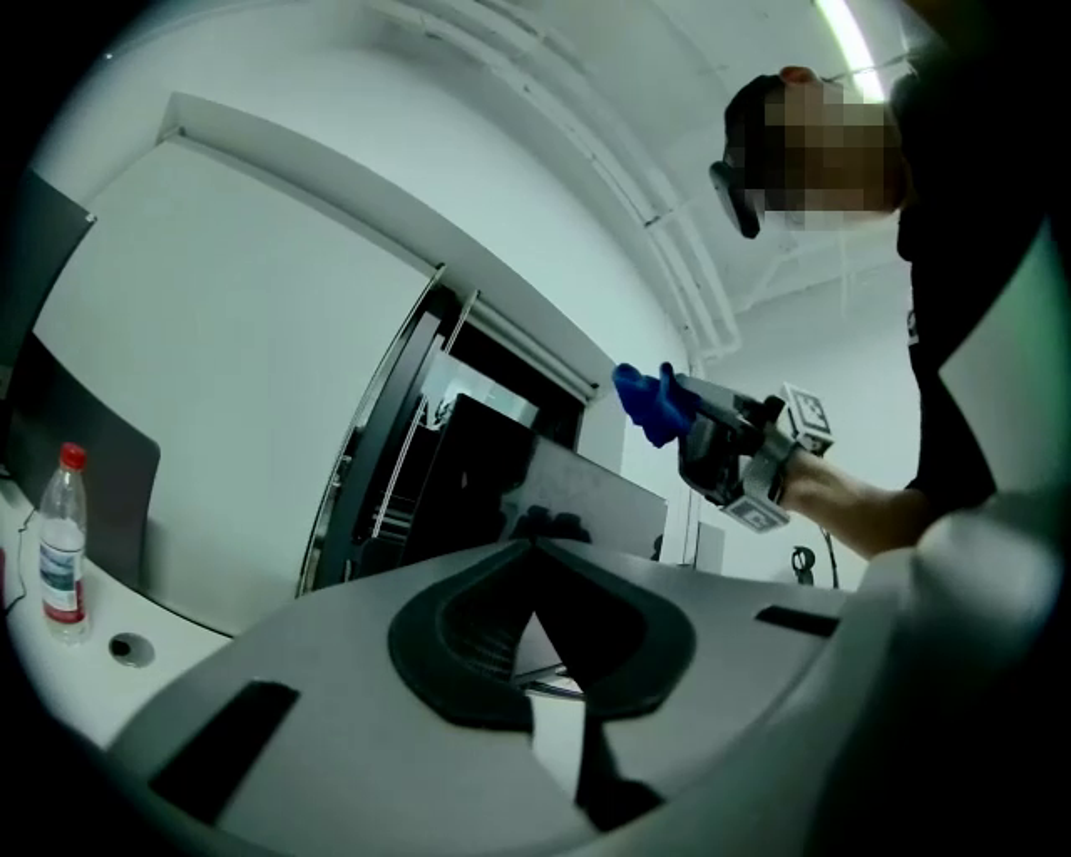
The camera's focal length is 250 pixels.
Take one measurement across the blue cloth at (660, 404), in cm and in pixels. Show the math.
Actual size ~ 10.3 cm
Edges: (622, 363), (687, 432)
Size in pixels = sqrt((687 - 622)**2 + (432 - 363)**2) = 95 px
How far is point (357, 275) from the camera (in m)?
0.532
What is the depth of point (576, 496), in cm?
37.7
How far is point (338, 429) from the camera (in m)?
0.489
